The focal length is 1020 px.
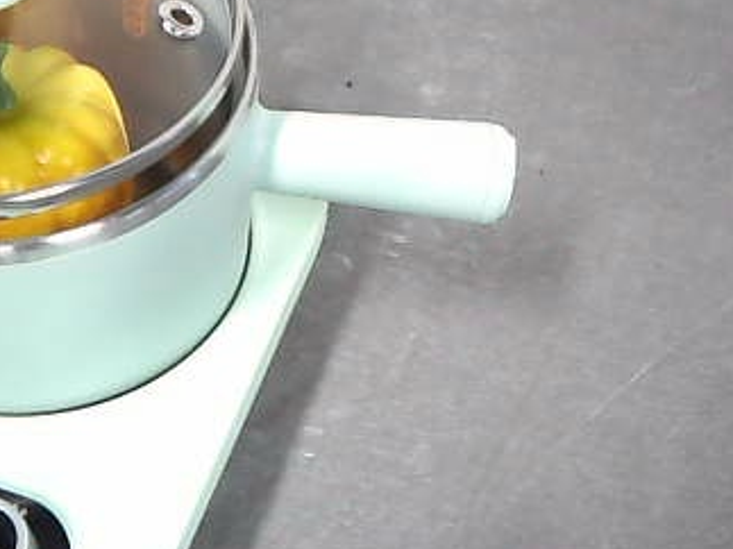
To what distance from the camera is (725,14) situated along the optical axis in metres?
0.572

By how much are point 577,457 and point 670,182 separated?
0.515 feet

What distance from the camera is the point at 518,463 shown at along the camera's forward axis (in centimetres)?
39.6

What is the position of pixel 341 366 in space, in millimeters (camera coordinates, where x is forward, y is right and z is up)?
(415, -10, -37)

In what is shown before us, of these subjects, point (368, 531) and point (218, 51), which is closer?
point (218, 51)

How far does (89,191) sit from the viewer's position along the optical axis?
0.257 m

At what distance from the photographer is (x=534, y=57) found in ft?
1.769

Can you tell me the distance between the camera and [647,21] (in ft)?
1.851

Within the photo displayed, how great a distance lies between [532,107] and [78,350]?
0.952 ft

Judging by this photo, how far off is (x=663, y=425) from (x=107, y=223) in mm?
248

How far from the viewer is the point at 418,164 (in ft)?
1.065

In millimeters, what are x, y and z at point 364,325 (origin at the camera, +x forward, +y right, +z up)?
(428, -1, -21)

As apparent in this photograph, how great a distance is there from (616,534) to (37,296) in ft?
0.755

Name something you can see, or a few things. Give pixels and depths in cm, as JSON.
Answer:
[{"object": "pumpkin", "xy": [10, 130], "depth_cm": 33.0}]

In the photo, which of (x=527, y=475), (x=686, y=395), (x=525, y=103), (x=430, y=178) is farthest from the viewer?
(x=525, y=103)

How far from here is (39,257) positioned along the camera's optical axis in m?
0.263

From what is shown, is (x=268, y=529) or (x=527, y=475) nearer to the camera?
(x=268, y=529)

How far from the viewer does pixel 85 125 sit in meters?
0.338
